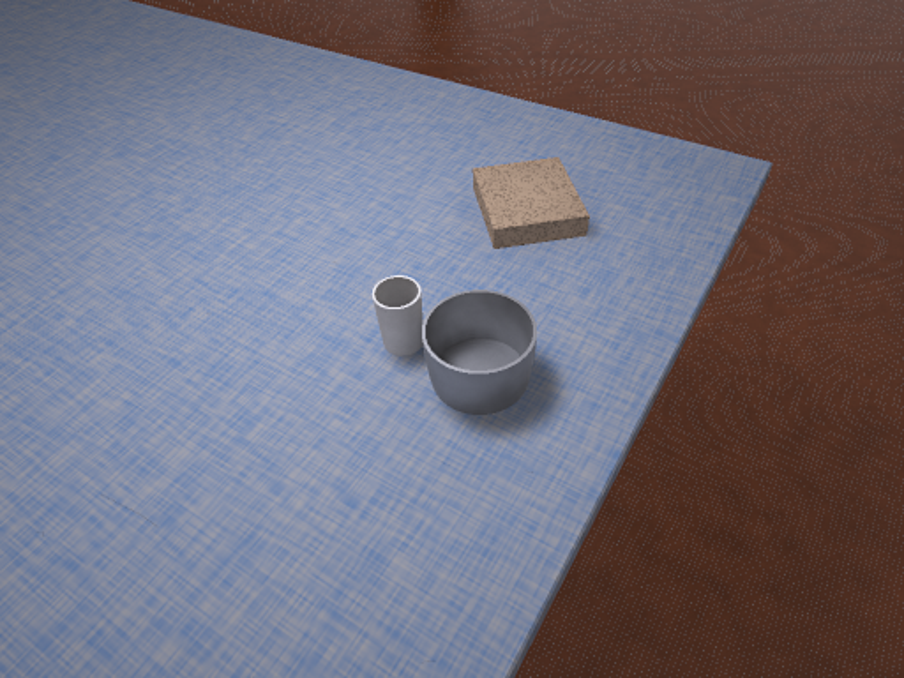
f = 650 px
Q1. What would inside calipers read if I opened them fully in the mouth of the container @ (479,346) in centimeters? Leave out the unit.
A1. 8.5

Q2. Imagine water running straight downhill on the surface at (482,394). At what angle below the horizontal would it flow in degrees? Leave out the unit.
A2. 86

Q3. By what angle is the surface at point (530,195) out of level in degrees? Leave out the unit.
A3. 0

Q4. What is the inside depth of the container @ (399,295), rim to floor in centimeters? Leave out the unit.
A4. 5.7

